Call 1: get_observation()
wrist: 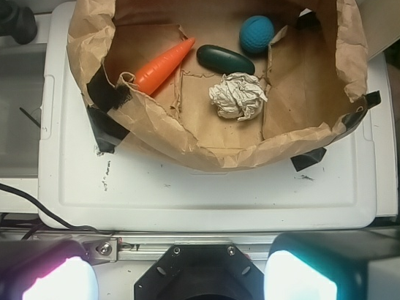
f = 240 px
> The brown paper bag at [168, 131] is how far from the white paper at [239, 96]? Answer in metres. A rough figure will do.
0.13
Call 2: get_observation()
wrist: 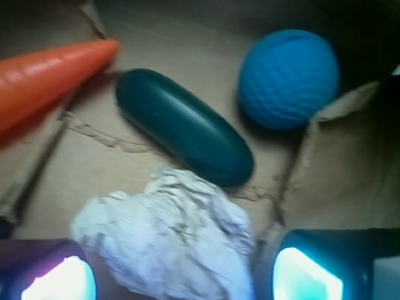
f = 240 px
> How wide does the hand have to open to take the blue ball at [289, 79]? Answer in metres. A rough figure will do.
0.04
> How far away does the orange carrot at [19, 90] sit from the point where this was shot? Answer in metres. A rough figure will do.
0.09
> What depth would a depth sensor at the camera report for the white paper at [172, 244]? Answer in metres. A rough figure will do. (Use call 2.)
0.07
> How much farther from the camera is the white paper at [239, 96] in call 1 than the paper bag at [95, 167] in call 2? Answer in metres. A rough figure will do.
0.15
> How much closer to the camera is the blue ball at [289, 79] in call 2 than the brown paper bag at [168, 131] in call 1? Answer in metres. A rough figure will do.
0.08
